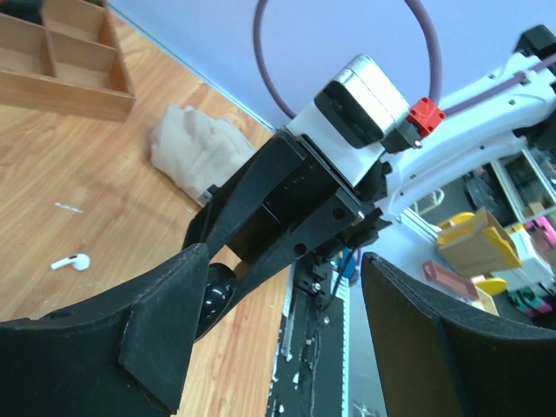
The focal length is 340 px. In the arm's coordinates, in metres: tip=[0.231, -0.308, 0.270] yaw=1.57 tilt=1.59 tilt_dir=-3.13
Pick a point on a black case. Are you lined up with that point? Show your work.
Black case: at (214, 295)
Spot straight below the gripper: (228, 295)
Error right in the picture ≈ -0.008 m
Error up in the picture ≈ -0.003 m
Picture right, in the arm's axes = (cos(yaw), sin(yaw)) = (cos(1.57), sin(1.57)) = (0.001, 1.000)
Picture up, in the arm's axes = (-sin(yaw), cos(yaw)) = (-1.000, 0.001)
Move = error right × picture right + error up × picture up = -0.008 × (0.001, 1.000) + (-0.003) × (-1.000, 0.001) = (0.003, -0.008) m
Target = tip + move = (0.231, -0.308) + (0.003, -0.008) = (0.234, -0.316) m
Length of the move = √(0.003² + (-0.008)²) = 0.009 m
Lined up (within 0.02 m)? 0.009 < 0.02, so yes
